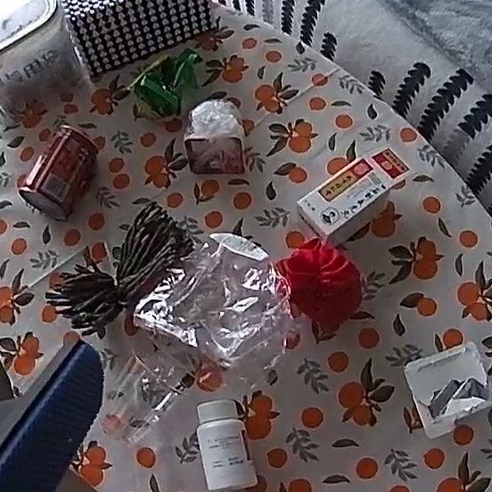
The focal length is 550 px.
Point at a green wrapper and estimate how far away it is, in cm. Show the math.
Position in the image: (168, 85)
Endpoints: (139, 105), (198, 74)
Size in the image = √((198 − 139)² + (105 − 74)²) = 67 px
Actual size ≈ 7.7 cm
Depth = focal length × actual size / size in the image = 550 × 7.7 / 67 = 63.2 cm
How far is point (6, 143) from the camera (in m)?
0.63
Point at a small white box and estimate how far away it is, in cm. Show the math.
Position in the image: (354, 194)
Endpoints: (338, 171), (373, 213)
Size in the image = √((373 − 338)² + (213 − 171)²) = 55 px
Actual size ≈ 5.6 cm
Depth = focal length × actual size / size in the image = 550 × 5.6 / 55 = 56.0 cm
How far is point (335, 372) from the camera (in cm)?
52.0
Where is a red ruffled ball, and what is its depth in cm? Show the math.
Position in the image: (323, 281)
Endpoints: (294, 249), (348, 319)
Size in the image = √((348 − 294)² + (319 − 249)²) = 88 px
Actual size ≈ 8.4 cm
Depth = focal length × actual size / size in the image = 550 × 8.4 / 88 = 52.5 cm
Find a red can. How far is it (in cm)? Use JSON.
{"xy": [57, 170], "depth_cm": 54.4}
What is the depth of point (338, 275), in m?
0.49
